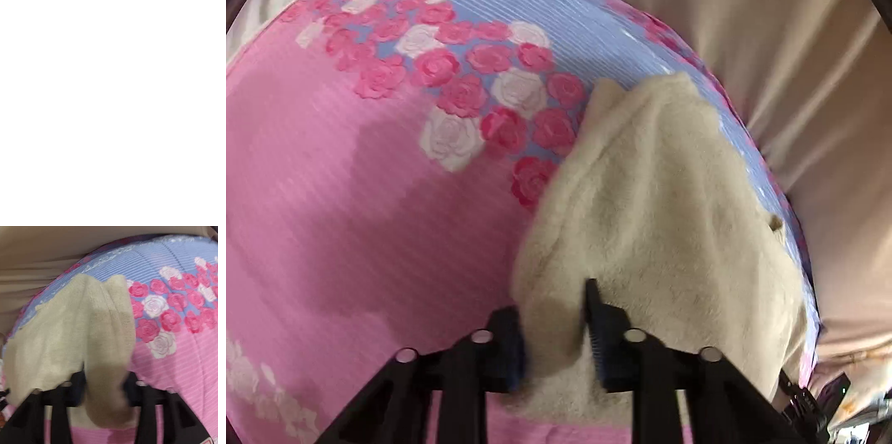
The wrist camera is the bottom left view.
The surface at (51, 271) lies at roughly 27cm from the camera.
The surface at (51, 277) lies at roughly 29cm from the camera.
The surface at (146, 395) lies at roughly 6cm from the camera.
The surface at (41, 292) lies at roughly 34cm from the camera.
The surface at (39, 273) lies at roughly 25cm from the camera.
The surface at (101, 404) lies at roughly 9cm from the camera.
